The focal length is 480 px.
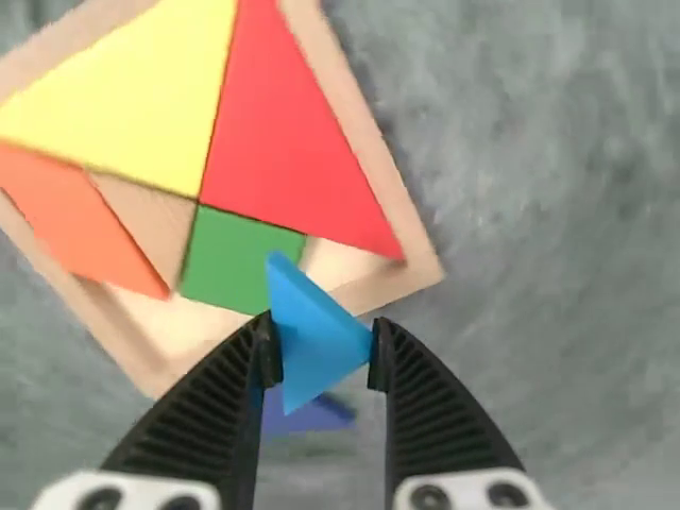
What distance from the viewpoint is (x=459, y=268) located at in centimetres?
18.1

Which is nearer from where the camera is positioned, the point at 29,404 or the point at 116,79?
the point at 116,79

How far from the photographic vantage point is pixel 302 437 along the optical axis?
0.21 m

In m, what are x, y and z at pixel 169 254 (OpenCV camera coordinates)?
(-0.057, 0.001, 0.166)

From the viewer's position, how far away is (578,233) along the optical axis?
17.8cm

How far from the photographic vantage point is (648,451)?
0.754 feet

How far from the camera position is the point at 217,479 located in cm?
7.8

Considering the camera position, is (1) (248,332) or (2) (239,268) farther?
(2) (239,268)

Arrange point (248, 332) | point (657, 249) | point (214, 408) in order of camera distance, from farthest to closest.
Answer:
point (657, 249), point (248, 332), point (214, 408)

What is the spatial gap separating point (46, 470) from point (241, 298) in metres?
0.13

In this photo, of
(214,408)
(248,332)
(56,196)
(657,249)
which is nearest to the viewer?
(214,408)

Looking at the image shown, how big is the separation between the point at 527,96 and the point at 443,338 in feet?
0.31

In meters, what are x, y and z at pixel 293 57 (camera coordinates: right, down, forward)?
(-0.012, -0.055, 0.139)

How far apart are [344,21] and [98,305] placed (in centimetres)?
12.9

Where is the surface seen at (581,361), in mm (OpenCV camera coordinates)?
(104, 47, 204)

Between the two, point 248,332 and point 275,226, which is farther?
point 275,226

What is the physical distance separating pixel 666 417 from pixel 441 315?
0.12 meters

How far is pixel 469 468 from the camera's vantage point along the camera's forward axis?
0.268 feet

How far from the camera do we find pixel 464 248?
178mm

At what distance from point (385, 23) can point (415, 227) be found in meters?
0.06

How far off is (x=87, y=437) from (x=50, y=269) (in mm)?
83

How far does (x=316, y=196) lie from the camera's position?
15.8 centimetres

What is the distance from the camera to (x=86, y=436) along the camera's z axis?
205mm
